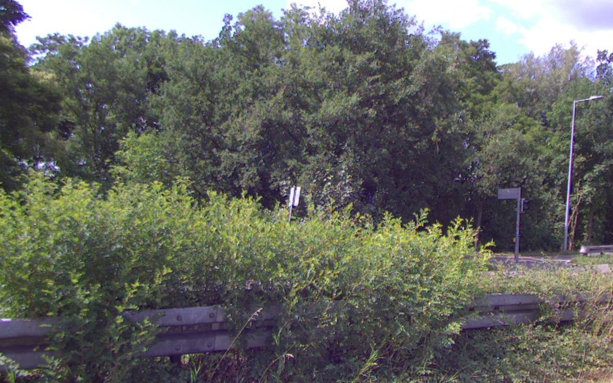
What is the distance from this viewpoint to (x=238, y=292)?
380 cm

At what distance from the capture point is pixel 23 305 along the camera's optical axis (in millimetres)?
3119

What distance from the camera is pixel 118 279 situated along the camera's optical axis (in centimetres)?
329

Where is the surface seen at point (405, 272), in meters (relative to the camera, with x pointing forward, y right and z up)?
(4.48, 0.82, -0.65)

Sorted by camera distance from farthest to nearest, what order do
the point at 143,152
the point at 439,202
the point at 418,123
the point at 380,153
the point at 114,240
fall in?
the point at 439,202 → the point at 143,152 → the point at 418,123 → the point at 380,153 → the point at 114,240

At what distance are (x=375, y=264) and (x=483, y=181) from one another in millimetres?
25817

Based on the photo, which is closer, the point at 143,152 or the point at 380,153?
the point at 380,153

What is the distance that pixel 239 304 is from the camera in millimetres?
3761

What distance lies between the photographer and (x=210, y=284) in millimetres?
3773

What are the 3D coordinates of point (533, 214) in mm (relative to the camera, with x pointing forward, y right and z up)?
(31724, 13270, -1276)

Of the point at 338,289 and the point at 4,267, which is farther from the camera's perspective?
the point at 338,289

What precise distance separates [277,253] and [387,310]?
3.08 ft

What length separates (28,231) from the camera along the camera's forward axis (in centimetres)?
323

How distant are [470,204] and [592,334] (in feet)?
86.2

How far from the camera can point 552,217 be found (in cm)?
3886

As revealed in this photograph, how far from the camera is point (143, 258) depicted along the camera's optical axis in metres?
3.49

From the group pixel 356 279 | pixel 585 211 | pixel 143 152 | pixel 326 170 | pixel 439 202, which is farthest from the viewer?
pixel 585 211

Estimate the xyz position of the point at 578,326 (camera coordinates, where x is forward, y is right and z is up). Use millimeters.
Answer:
(5577, 2837, -1356)

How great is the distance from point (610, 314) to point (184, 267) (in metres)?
4.04

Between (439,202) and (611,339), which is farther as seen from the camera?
(439,202)

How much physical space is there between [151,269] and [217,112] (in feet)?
73.8

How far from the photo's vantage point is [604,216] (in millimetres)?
43384

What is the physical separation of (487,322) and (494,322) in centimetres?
8
